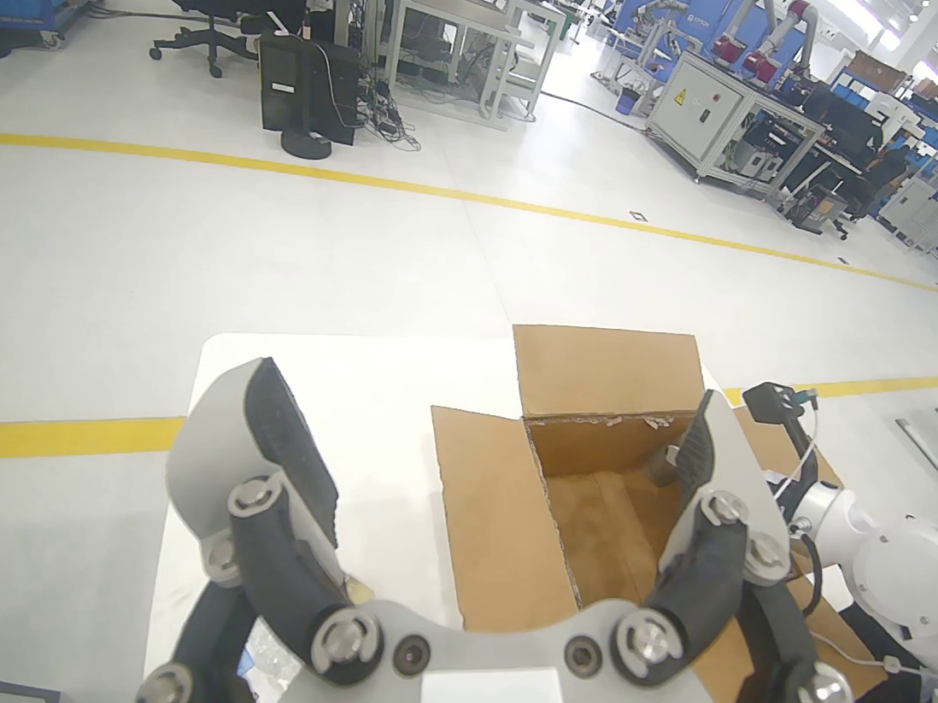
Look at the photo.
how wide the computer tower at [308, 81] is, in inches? The computer tower at [308, 81]: about 18.5 in.
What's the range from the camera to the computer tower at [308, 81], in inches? Its depth is about 79.4 in.
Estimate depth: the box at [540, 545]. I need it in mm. I'd estimate 377 mm.
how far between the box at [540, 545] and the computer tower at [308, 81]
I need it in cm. Somewhere around 255.1 cm.
